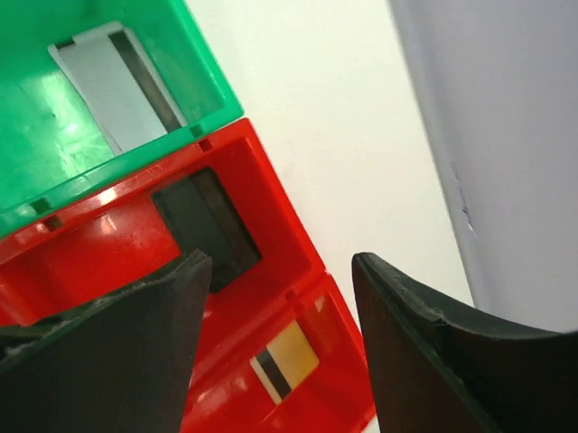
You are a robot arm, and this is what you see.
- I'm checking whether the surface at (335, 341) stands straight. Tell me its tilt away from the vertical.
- 3 degrees
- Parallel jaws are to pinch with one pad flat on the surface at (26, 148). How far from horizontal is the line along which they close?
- 88 degrees
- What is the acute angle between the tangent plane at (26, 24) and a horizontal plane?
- 84 degrees
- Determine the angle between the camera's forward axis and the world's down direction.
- 31 degrees
